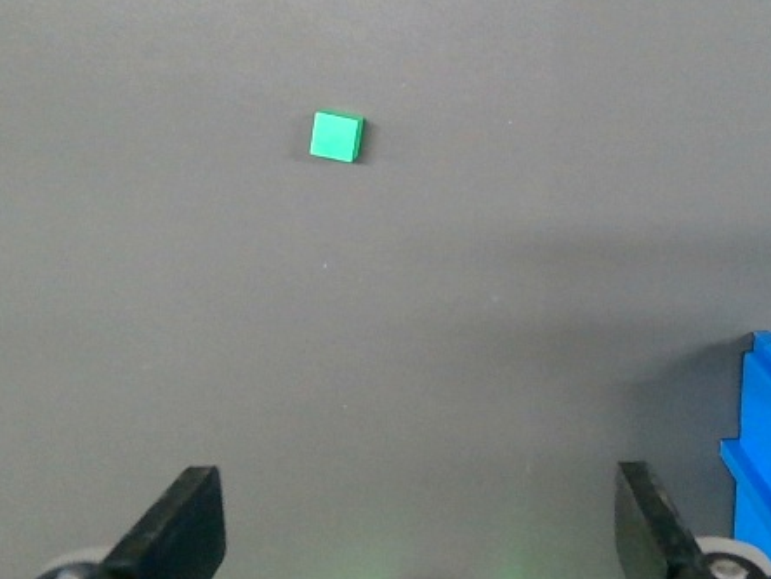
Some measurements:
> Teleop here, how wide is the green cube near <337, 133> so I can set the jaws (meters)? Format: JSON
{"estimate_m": 0.040}
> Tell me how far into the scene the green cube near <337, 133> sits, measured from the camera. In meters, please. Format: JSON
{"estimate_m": 0.564}
